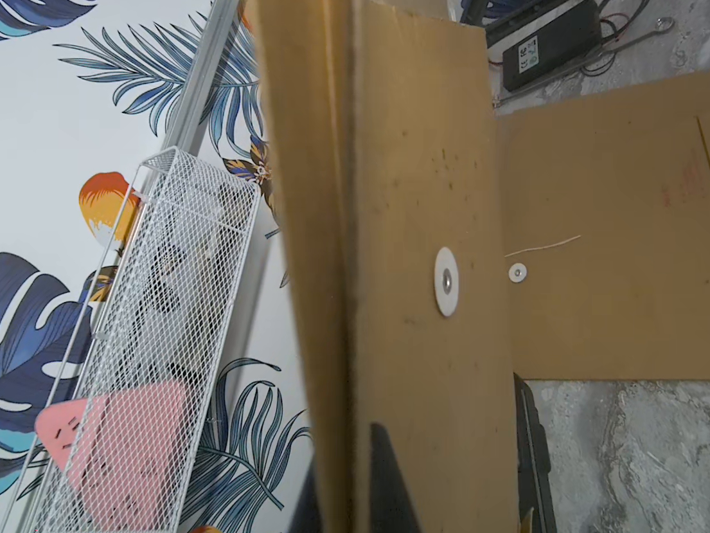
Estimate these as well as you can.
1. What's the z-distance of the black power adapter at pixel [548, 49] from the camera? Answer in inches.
22.7 inches
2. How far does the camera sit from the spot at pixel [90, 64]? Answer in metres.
0.506 metres
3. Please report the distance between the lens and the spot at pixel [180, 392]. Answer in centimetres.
41.6 centimetres
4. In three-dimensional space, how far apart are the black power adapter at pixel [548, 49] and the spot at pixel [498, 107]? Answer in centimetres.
10.4 centimetres
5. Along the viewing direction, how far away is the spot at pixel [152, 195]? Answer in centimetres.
49.2 centimetres
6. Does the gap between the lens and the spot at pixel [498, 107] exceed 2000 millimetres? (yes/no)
no
